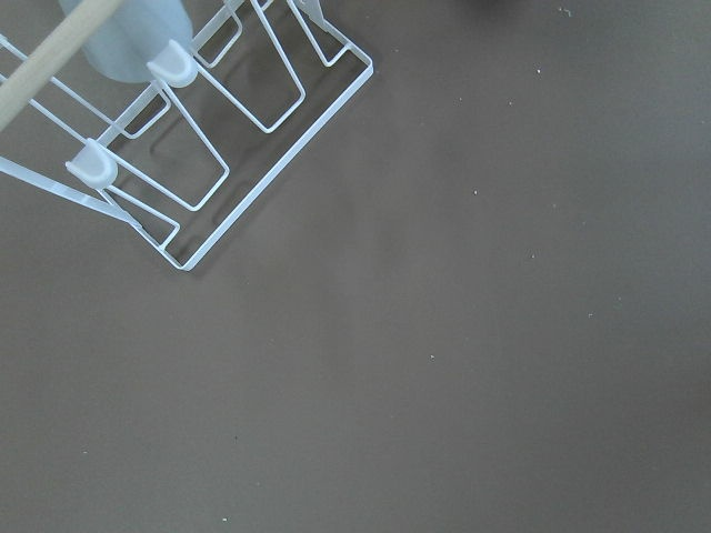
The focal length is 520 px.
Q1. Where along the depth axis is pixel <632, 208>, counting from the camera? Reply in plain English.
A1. By my estimate, pixel <632, 208> is 15.5 inches from the camera.

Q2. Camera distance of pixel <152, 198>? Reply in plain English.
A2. Looking through the camera, pixel <152, 198> is about 17.0 inches away.

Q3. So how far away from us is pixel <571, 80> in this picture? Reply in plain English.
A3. The range from the camera to pixel <571, 80> is 16.0 inches.

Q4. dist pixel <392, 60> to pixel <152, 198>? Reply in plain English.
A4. Measured point to point, pixel <392, 60> and pixel <152, 198> are 9.0 inches apart.

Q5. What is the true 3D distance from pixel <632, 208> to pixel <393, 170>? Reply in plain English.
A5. The 3D distance between pixel <632, 208> and pixel <393, 170> comes to 7.3 inches.

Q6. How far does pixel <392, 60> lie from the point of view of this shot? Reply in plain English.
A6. Pixel <392, 60> is at a depth of 16.7 inches.

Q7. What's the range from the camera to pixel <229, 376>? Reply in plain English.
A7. Seen from the camera, pixel <229, 376> lies at a depth of 16.1 inches.

